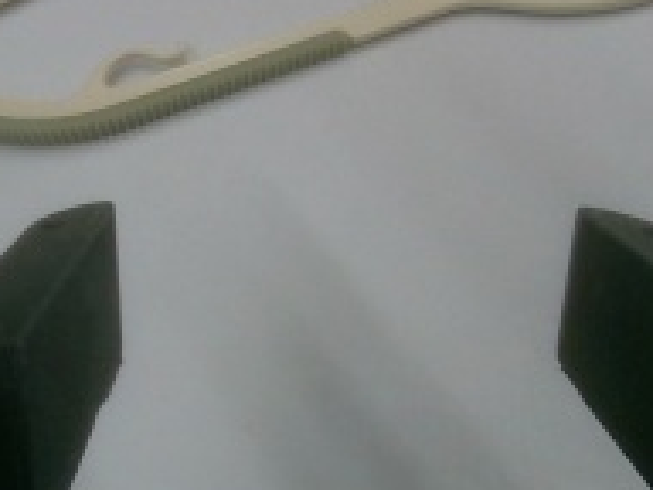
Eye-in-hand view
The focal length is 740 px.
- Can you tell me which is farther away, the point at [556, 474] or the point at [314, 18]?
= point at [314, 18]
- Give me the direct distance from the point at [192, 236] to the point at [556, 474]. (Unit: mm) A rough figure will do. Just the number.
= 97
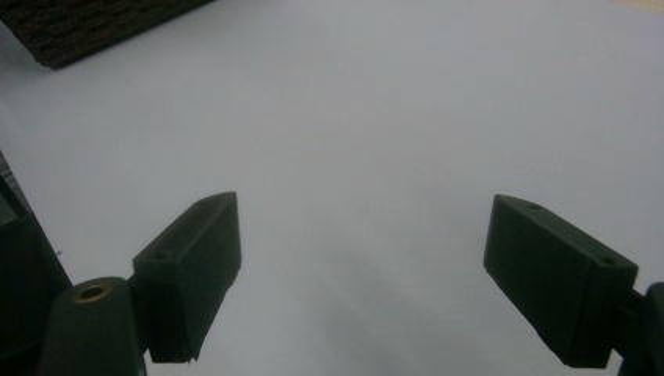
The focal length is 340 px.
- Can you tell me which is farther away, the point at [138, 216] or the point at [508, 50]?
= point at [508, 50]
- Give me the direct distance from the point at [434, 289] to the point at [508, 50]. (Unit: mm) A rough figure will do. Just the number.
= 236
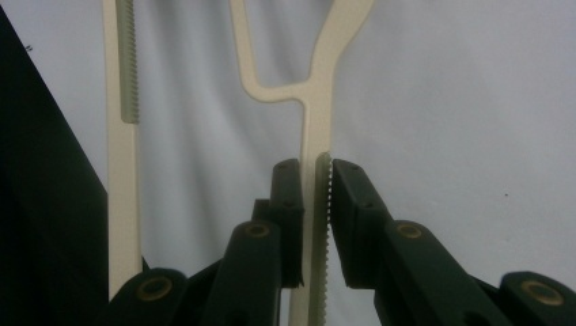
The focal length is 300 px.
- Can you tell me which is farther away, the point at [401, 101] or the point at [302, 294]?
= point at [401, 101]
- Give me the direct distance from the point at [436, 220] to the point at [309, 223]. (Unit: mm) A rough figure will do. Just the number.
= 100
